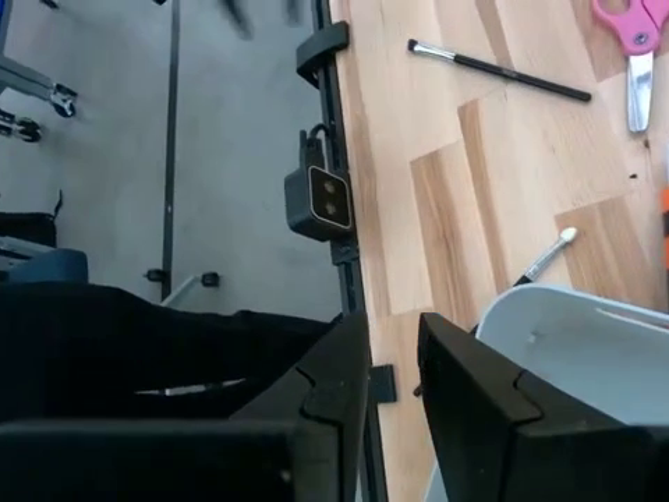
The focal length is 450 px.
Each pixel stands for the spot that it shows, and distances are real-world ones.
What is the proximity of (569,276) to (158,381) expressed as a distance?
77.0 centimetres

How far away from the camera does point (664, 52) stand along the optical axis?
0.250 meters

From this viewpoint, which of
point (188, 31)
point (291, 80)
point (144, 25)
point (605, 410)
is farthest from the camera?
point (144, 25)

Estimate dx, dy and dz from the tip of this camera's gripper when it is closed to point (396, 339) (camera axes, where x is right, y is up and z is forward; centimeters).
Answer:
(2.9, -4.3, 20.9)

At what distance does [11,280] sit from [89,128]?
5.327ft

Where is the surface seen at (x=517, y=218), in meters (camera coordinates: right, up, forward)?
(0.116, 0.021, 0.282)

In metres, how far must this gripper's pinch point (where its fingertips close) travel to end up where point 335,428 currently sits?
0.053

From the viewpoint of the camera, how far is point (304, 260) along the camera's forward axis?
1.510 m

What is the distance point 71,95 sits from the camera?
9.862 feet

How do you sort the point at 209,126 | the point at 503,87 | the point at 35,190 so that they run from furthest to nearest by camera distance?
the point at 35,190, the point at 209,126, the point at 503,87

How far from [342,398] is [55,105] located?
11.597ft

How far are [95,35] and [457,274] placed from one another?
11.564ft

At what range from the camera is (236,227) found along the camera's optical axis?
1756 millimetres

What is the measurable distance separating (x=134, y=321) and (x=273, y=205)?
908mm

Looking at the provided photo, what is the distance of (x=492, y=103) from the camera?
1.015 feet

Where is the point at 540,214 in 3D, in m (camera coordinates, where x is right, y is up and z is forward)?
(0.127, 0.023, 0.274)

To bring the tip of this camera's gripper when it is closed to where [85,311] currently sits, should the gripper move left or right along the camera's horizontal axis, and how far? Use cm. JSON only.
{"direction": "left", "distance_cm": 41.4}

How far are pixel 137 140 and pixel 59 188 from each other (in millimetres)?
853

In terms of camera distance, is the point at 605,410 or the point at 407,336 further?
the point at 407,336

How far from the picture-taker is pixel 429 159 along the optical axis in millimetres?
331

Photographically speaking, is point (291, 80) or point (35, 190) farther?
point (35, 190)

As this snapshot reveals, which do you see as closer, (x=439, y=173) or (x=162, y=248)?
(x=439, y=173)

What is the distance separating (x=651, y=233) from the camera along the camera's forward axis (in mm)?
236

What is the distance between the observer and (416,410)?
0.296 m

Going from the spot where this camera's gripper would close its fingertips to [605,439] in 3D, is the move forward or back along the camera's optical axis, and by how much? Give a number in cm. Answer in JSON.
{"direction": "back", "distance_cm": 6.9}

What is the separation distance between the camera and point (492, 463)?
0.063 metres

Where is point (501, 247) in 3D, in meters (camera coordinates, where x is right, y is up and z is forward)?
(0.107, 0.002, 0.285)
